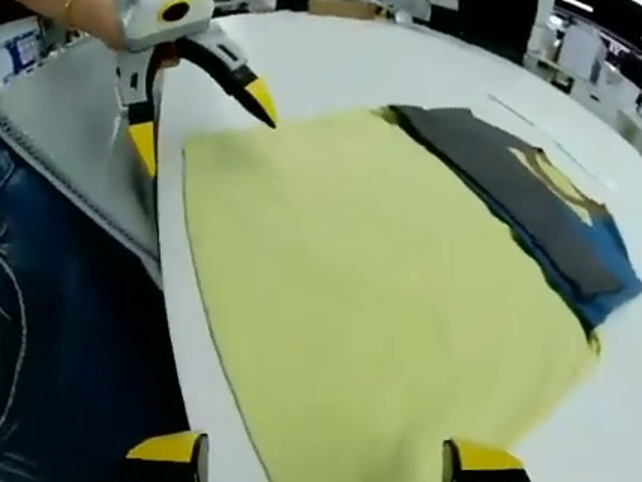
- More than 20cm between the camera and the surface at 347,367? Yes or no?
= no
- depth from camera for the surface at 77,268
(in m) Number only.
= 0.165
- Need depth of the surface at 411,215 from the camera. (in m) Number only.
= 0.243
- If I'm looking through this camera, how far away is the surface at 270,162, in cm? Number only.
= 28.6
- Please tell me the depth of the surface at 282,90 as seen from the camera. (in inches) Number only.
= 16.7
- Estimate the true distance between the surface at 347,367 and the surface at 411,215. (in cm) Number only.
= 13.4
